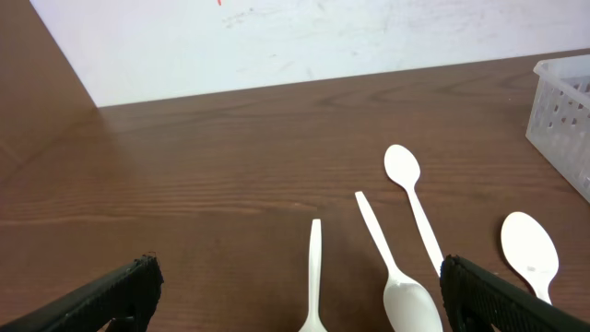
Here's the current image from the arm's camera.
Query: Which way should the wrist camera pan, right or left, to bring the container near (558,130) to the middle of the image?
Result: right
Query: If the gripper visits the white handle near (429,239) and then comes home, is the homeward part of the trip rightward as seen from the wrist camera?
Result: no
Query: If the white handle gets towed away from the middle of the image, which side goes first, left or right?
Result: right
